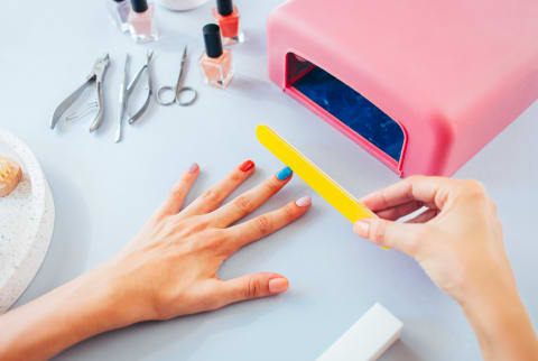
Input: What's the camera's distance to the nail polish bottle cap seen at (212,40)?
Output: 89.5 cm.
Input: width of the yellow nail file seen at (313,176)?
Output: 1.8 cm.
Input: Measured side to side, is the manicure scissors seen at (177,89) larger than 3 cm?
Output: Yes.
